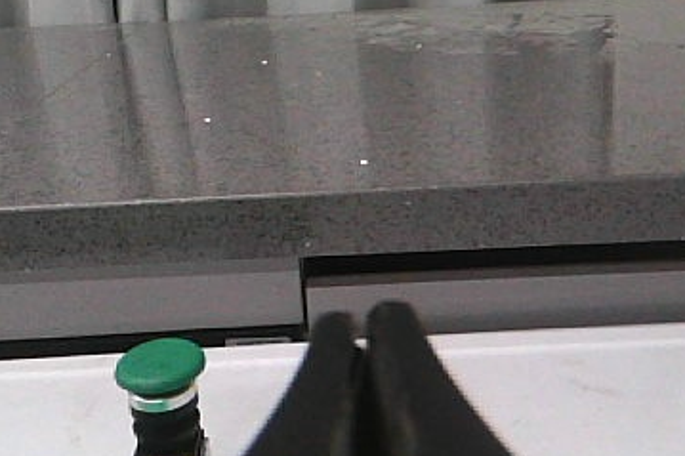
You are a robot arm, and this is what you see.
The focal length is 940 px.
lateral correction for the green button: left
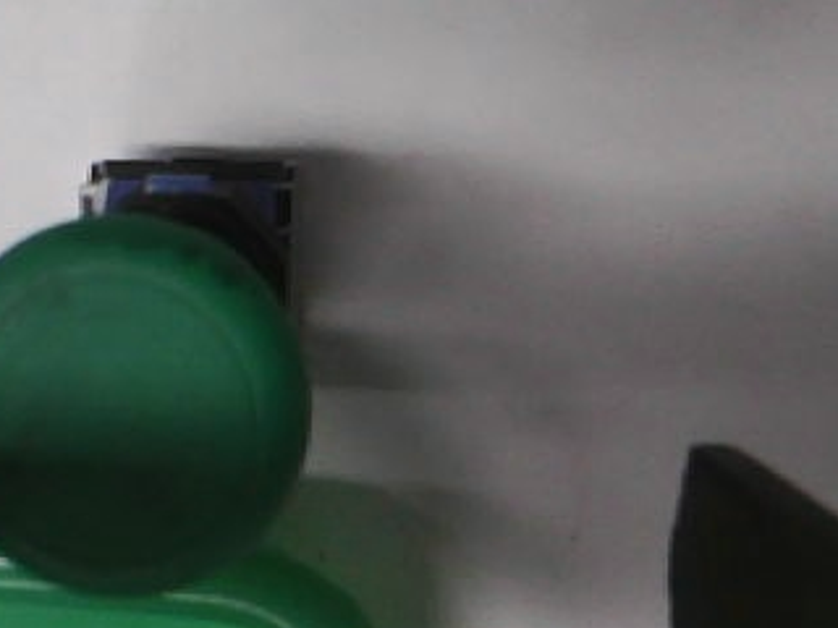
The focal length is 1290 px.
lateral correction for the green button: left
